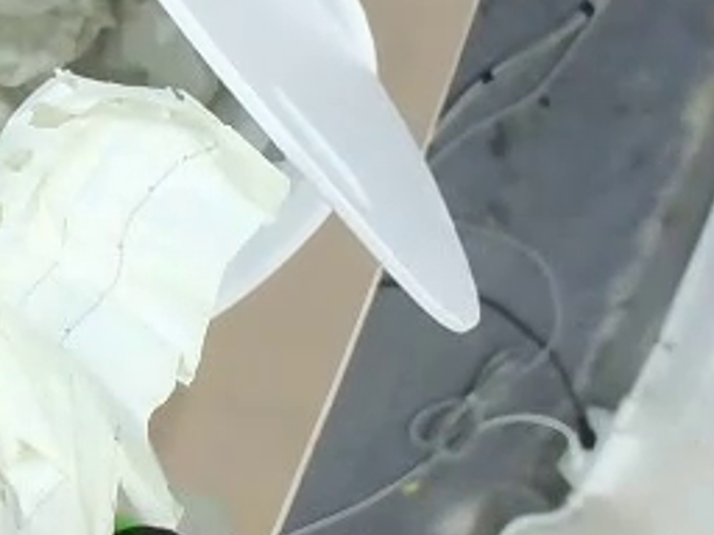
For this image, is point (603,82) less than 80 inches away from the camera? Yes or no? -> Yes
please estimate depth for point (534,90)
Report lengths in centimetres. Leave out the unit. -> 144.4
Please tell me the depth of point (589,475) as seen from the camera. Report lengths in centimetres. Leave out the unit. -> 172.1
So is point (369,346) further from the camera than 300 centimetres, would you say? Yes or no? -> No
